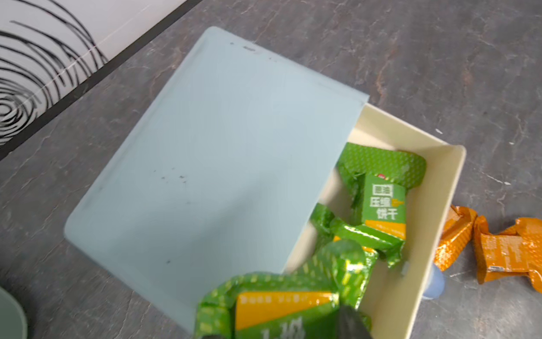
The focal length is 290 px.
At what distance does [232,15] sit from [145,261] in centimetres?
37.2

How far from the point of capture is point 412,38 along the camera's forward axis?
15.17 inches

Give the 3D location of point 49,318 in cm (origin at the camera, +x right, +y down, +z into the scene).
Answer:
(-23.9, 14.9, 33.3)

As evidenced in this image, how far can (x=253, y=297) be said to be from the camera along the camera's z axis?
86 millimetres

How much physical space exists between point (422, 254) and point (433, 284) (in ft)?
0.059

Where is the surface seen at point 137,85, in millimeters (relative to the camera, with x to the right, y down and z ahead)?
(-187, -112, 412)

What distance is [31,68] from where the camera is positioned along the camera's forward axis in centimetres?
40.0

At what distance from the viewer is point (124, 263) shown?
173 millimetres

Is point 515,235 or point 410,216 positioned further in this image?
point 515,235

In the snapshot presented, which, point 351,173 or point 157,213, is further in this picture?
point 351,173

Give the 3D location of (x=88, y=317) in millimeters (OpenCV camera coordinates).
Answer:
(-195, 148, 328)

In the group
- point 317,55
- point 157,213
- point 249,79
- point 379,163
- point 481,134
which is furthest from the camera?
point 317,55

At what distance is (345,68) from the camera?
38.4 cm

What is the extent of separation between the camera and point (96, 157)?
1.263 ft

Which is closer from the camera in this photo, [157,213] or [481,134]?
[157,213]

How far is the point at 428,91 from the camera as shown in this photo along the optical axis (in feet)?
1.182

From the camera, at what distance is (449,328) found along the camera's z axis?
0.936 feet

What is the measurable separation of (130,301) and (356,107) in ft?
1.000

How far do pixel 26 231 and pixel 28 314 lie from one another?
0.088m

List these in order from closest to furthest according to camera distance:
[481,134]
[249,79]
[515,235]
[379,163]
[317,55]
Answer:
[249,79] → [379,163] → [515,235] → [481,134] → [317,55]

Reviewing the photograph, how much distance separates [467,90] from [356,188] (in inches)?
10.31

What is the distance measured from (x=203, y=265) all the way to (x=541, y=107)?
0.425 metres

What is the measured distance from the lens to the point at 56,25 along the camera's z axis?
0.390 meters
